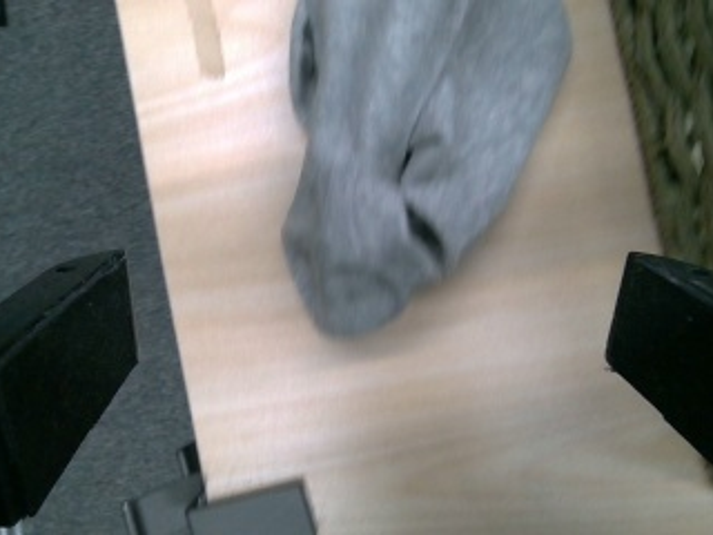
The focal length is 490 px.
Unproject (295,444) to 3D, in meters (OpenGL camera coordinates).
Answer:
(-0.022, -0.064, -0.173)

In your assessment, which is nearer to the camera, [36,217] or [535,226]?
[535,226]

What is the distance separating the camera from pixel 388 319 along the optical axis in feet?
0.546

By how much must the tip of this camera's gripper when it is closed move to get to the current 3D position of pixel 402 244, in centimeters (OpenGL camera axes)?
(0.8, 0.9, -3.9)

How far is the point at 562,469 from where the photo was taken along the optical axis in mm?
167

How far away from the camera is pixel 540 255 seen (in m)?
0.167

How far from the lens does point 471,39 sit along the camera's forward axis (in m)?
0.152

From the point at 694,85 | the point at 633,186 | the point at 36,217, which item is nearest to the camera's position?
the point at 694,85

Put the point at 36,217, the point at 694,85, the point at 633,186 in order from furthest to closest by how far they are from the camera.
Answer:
the point at 36,217
the point at 633,186
the point at 694,85

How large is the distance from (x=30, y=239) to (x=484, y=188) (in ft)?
3.065

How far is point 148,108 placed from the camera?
0.176 m

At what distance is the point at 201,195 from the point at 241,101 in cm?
3.7

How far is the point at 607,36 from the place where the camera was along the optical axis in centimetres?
16.5

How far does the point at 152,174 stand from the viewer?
0.176 m

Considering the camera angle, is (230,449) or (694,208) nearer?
(694,208)

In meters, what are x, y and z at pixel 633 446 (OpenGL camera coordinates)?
(0.093, -0.061, -0.166)

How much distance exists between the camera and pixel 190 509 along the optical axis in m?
0.172

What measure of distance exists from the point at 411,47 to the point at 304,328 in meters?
0.098

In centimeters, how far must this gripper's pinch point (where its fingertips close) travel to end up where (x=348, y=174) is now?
4.7

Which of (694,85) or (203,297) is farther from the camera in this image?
(203,297)

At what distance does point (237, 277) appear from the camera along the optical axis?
0.174 meters

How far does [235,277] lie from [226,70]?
0.248 ft

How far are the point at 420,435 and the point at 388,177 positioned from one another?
0.090 m

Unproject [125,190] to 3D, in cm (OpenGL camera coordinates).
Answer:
(-40.6, 13.5, -83.3)

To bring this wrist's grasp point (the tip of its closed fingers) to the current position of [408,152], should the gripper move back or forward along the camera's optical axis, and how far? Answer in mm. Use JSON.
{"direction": "forward", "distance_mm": 42}

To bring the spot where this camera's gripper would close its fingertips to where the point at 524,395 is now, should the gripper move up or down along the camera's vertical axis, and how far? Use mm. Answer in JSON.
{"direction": "down", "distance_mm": 42}

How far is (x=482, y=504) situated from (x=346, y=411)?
0.057m
